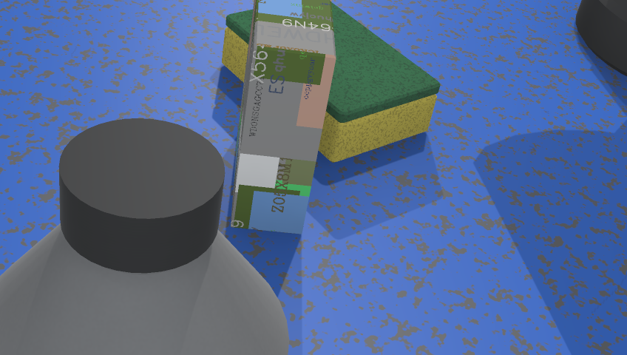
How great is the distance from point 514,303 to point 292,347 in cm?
9.6

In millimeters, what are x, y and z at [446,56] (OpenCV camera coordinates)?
(75, -69, 519)

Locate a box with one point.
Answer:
(282,112)

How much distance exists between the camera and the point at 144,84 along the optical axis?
450mm

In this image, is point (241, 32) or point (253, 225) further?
point (241, 32)

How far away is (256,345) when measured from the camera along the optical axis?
0.185 metres

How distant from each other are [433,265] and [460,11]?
24.0cm

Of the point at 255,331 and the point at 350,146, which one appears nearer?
the point at 255,331

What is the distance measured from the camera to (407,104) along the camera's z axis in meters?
0.431

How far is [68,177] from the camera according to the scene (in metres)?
0.162

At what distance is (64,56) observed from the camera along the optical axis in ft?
1.504

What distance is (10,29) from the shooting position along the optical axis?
471 mm

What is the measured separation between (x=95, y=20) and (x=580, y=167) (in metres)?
0.265

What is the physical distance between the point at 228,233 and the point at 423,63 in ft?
0.613

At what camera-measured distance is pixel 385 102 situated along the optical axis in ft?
1.369

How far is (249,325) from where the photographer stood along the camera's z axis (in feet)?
0.603

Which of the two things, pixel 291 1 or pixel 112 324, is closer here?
pixel 112 324

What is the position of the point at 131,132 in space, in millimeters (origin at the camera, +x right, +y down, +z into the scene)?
(-35, -9, 175)
